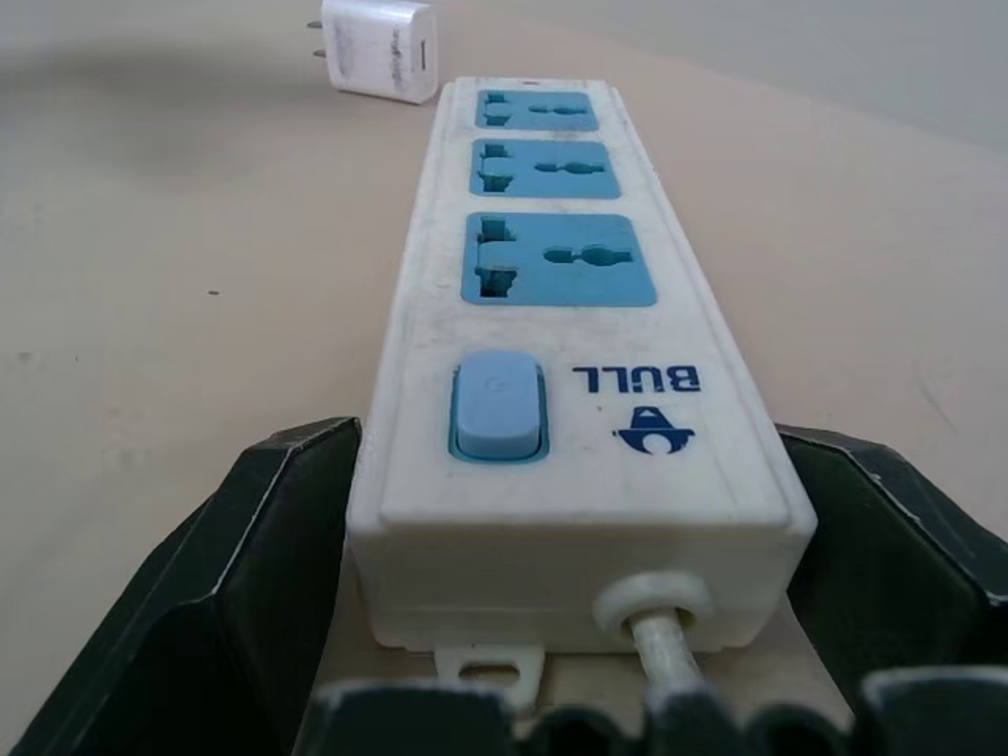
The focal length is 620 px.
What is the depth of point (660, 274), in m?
0.107
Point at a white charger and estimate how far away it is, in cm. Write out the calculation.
Position in the image: (377, 51)
Edge pixels: (325, 51), (437, 51)
Size in pixels = 437 − 325 = 112 px
True size ≈ 5.0 cm
Distance from the camera = focal length × true size / size in pixels = 620 × 5.0 / 112 = 27.7 cm
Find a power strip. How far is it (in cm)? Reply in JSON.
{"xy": [567, 392], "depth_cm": 8.3}
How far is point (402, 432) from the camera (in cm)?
7.8
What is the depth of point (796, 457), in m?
0.084
